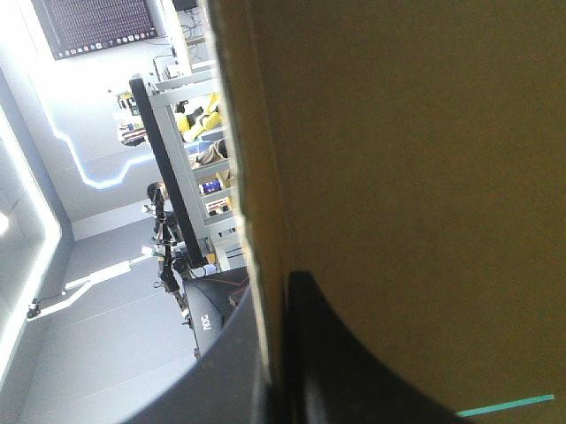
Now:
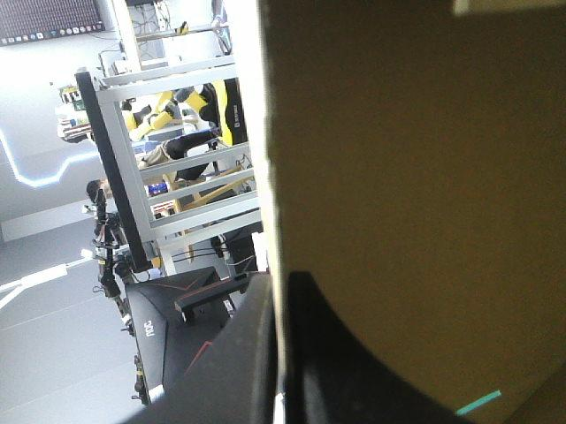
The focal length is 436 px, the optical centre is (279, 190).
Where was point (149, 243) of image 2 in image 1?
[203, 240]
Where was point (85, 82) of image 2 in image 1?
[138, 88]
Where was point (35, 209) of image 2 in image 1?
[100, 210]
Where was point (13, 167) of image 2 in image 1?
[80, 170]
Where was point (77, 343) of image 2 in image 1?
[141, 335]
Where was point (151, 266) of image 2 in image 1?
[207, 262]
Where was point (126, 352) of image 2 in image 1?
[186, 346]
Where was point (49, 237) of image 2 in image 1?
[114, 235]
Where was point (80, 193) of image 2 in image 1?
[141, 193]
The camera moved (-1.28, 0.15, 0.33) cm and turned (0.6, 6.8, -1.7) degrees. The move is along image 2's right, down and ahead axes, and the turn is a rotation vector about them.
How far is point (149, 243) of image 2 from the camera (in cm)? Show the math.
Same point in image 1: (203, 240)
Lens distortion: small
Without the rotation = (203, 240) rotated by (-0.6, -6.8, 1.7) degrees = (147, 243)
Disparity in x = 147 - 149 = -2 px, too small to triangulate
Depth ≈ 217.3 cm
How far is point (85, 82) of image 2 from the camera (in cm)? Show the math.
Same point in image 1: (138, 88)
Lens distortion: small
Without the rotation = (138, 88) rotated by (-0.6, -6.8, 1.7) degrees = (82, 83)
Disparity in x = 82 - 85 = -3 px, too small to triangulate
Depth ≈ 185.2 cm
